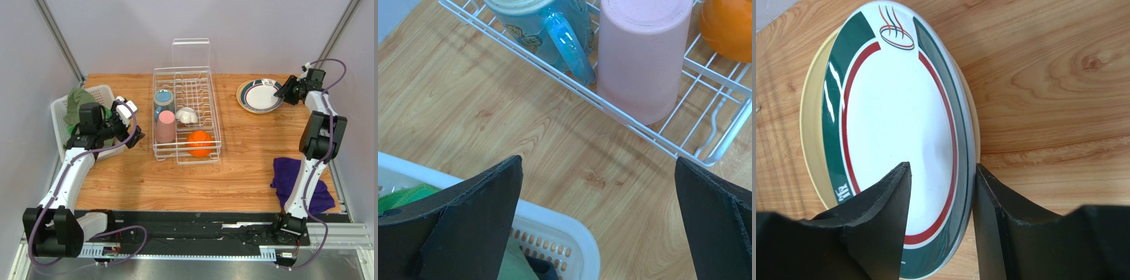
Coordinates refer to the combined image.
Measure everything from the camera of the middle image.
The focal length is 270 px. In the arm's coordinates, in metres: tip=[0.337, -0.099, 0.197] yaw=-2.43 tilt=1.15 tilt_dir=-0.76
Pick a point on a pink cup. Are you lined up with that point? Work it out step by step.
Pink cup: pixel (642, 40)
Where the gripper would land, going straight down: (631, 187)
Gap right in the image: about 0.026 m
Gap up in the image: about 0.085 m
Image right, in the arm's axes = (cos(yaw), sin(yaw)) = (cos(-2.43), sin(-2.43)) = (-0.757, -0.653)
Image up, in the arm's axes = (-sin(yaw), cos(yaw)) = (0.653, -0.757)
Move = gap right * image right + gap up * image up = 0.026 * (-0.757, -0.653) + 0.085 * (0.653, -0.757) = (0.036, -0.081) m
Target = tip + move = (0.337, -0.099) + (0.036, -0.081) = (0.373, -0.180) m
Length of the move = sqrt(0.036^2 + (-0.081)^2) = 0.089 m
Lined up (within 0.02 m)? 0.089 >= 0.02, so no
